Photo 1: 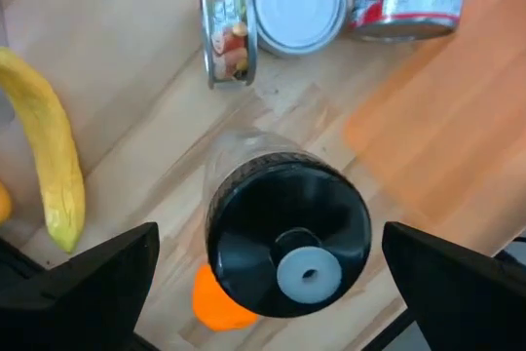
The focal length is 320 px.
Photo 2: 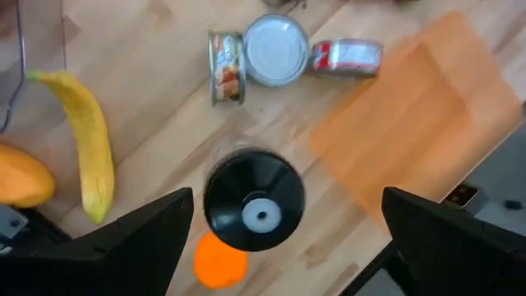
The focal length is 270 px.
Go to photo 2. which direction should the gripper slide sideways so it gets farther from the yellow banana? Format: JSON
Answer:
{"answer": "right"}
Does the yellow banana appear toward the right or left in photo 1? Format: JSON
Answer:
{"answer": "left"}
